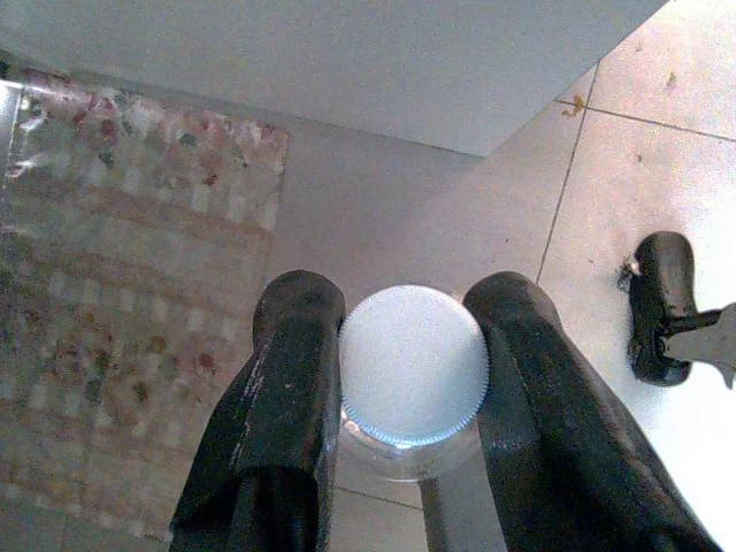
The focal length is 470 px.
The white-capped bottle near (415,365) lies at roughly 0.086 m from the camera.
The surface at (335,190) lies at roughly 0.643 m from the camera.
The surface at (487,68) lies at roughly 0.348 m from the camera.
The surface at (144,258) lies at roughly 0.666 m from the camera.
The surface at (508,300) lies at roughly 0.089 m from the camera.
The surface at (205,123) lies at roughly 0.644 m from the camera.
